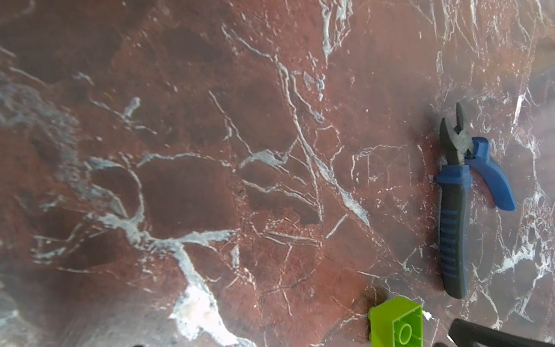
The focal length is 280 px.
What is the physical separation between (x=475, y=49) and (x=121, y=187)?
1.013 feet

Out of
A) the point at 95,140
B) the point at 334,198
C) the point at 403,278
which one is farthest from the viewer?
the point at 403,278

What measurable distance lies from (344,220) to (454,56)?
176 millimetres

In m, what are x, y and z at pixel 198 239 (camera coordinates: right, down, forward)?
(-0.038, 0.030, 0.136)

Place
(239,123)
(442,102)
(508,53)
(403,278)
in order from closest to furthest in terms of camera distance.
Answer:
(239,123) < (403,278) < (442,102) < (508,53)

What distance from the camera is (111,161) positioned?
4.71 inches

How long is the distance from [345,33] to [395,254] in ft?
0.493

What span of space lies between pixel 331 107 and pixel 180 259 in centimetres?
11.8

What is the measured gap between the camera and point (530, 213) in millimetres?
341

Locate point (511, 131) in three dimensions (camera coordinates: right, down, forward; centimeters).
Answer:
(25.9, -4.3, 30.7)

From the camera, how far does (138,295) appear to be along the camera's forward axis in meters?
0.123

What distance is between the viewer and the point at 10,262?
0.339 feet

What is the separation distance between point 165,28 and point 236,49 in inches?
1.30

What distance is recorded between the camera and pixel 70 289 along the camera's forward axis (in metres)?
0.112

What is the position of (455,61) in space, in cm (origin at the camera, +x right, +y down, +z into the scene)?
(15.4, -9.0, 24.6)

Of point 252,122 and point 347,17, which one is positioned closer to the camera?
point 252,122

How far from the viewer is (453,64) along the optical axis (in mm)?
245

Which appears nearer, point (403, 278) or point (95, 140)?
point (95, 140)

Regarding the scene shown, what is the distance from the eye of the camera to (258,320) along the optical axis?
152mm

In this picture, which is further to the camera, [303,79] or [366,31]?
[366,31]

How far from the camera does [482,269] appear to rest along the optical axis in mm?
282

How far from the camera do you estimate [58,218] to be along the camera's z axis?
4.35 inches

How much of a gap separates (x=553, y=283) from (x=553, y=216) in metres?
0.097
